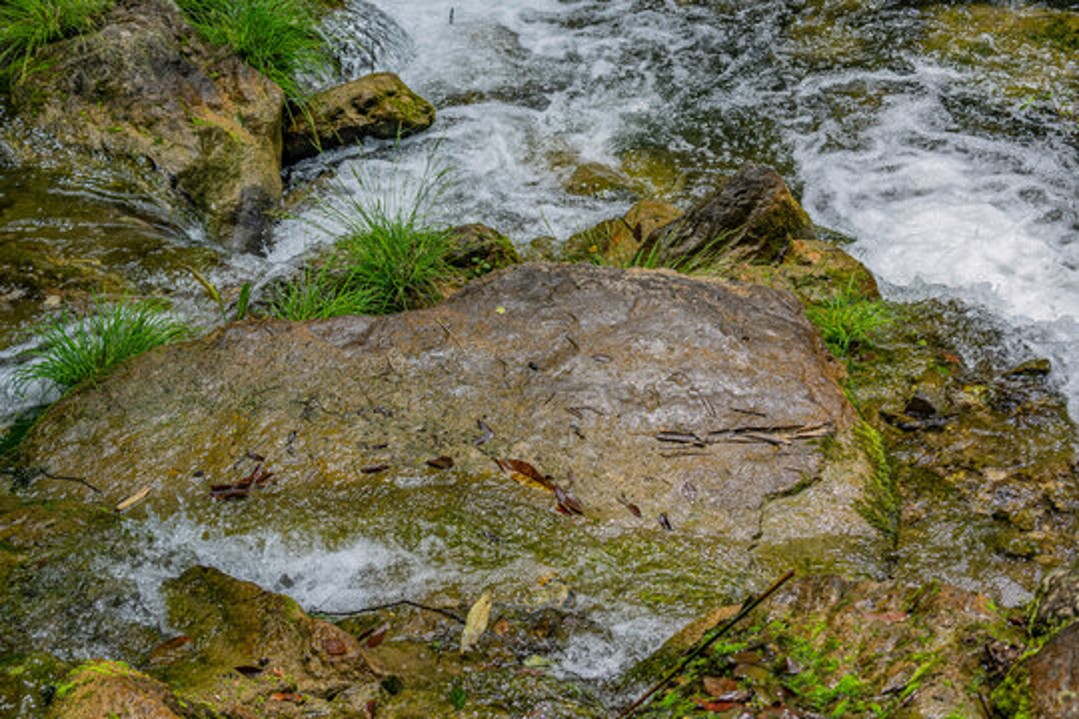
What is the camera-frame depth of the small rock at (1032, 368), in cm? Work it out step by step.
Edge pixels: (1007, 372), (1050, 371)
True size parallel to the image plane ≈ 27.0 cm
Size in pixels = √((1050 − 1007)² + (372 − 371)²) = 43 px
Focal length ≈ 760 px
Distance from the camera = focal length × true size / size in pixels = 760 × 27.0 / 43 = 477.2 cm
